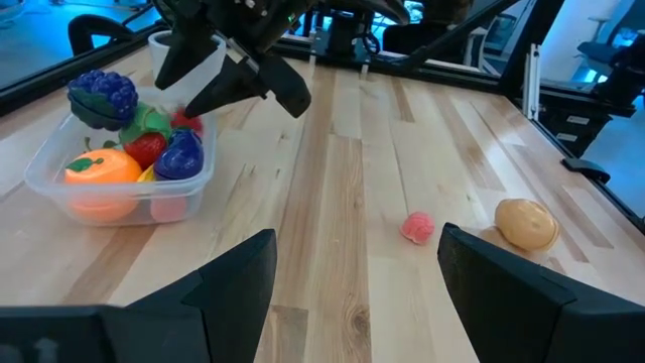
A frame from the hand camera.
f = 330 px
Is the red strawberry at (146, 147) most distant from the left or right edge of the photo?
right

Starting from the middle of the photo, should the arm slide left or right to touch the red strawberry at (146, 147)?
left

